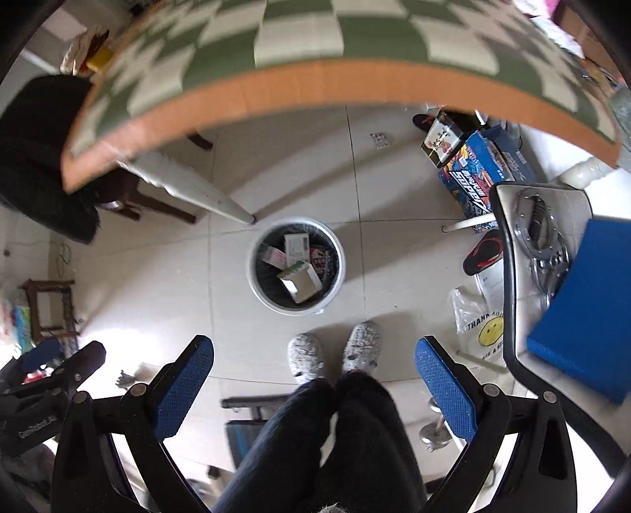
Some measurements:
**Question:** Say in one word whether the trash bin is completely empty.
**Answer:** No

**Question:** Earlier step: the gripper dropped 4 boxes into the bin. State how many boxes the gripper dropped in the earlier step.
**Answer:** The gripper dropped 4 boxes into the bin.

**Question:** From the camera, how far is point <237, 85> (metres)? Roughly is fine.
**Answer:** 0.16 meters.

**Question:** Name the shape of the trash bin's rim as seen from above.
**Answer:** Round

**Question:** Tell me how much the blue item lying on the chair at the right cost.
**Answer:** I can't tell its price from the photo.

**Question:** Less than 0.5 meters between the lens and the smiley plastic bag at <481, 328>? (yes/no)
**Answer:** No.

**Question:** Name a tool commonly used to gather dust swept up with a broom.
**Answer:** A dustpan

